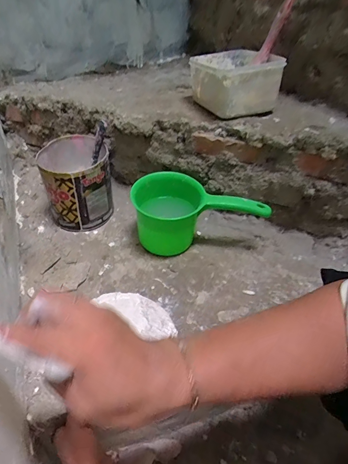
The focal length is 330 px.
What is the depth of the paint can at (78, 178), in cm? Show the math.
Edges: (75, 134), (75, 232)
Actual size: about 22.3 cm
Apparent size = 232 - 134 = 98 px
Distance = focal length * actual size / apparent size = 330 * 22.3 / 98 = 75.1 cm
